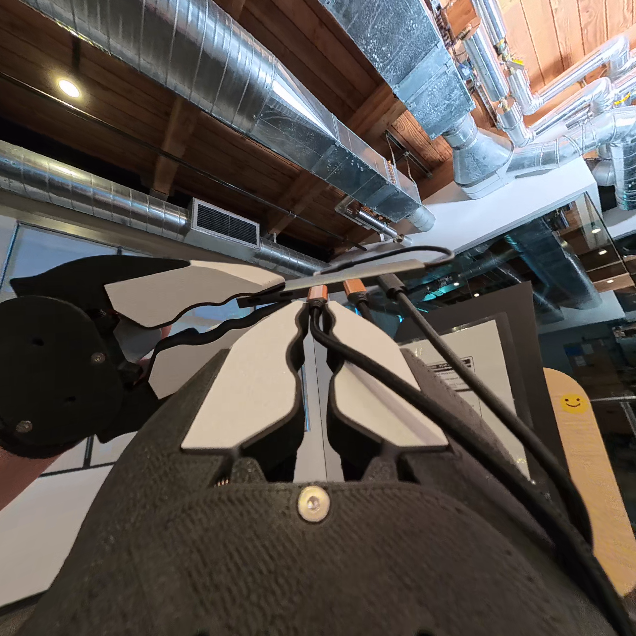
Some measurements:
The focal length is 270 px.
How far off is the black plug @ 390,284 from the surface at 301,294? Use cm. Close to 5.5 centimeters.
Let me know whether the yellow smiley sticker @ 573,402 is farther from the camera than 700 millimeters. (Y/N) N
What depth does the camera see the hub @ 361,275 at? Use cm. Around 15.9 centimeters.
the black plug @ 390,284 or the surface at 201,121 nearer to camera The nearer one is the black plug @ 390,284.
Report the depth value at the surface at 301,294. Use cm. I'd estimate 16.9 centimeters.
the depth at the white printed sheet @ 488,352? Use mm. Depth: 421 millimeters.
